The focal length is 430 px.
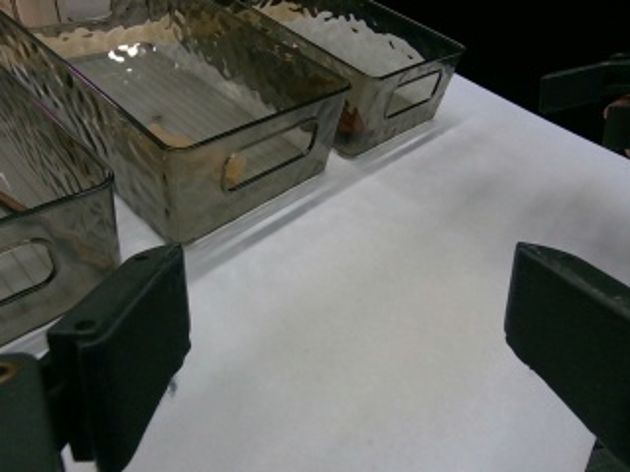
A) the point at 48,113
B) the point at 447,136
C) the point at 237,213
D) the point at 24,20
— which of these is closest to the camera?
the point at 48,113

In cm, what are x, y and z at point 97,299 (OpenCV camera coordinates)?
(-3.8, 1.1, 7.3)

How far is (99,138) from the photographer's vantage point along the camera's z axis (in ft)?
0.866

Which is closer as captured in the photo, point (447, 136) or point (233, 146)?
point (233, 146)

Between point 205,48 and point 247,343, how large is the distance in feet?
0.971

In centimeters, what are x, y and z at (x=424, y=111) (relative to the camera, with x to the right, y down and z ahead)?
(11.0, -12.6, 43.0)

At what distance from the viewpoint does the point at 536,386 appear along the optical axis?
9.85 inches

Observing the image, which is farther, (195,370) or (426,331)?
(426,331)

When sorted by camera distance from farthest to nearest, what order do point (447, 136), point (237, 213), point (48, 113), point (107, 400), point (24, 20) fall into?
point (447, 136), point (24, 20), point (237, 213), point (48, 113), point (107, 400)

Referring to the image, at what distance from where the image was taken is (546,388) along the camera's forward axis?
9.86 inches

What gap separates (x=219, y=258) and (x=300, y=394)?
0.326 ft

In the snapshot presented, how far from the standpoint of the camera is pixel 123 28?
41.8 cm

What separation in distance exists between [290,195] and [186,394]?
6.53 inches

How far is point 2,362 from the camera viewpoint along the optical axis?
65 mm

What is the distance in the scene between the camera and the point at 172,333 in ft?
0.293

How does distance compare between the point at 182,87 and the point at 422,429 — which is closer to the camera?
the point at 422,429

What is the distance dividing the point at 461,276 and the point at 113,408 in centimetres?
27.1

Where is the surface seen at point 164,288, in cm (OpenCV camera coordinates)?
(-3.0, 1.0, 8.6)

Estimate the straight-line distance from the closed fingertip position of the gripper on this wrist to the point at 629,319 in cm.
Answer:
6.2

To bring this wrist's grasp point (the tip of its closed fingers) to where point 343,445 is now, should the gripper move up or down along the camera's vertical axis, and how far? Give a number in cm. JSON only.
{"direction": "down", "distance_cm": 9.3}

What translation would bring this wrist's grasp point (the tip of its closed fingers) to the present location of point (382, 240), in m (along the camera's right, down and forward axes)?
(0.040, -0.004, 0.198)

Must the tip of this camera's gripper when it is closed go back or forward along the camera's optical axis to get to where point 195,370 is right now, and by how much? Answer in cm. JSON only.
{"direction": "forward", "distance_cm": 10.3}

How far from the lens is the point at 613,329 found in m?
0.070

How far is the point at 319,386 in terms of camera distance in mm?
224

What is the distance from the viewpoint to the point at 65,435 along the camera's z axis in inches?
2.62

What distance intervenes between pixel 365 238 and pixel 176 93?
0.225 meters

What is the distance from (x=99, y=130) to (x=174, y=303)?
21.1 centimetres
